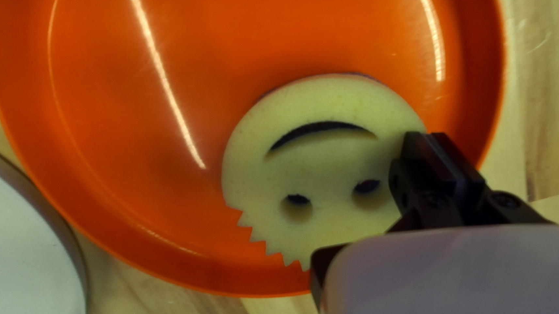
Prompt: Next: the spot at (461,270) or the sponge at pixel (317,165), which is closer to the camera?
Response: The spot at (461,270)

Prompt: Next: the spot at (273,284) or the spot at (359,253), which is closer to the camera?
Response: The spot at (359,253)

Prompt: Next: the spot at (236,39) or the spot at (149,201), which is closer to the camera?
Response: The spot at (236,39)

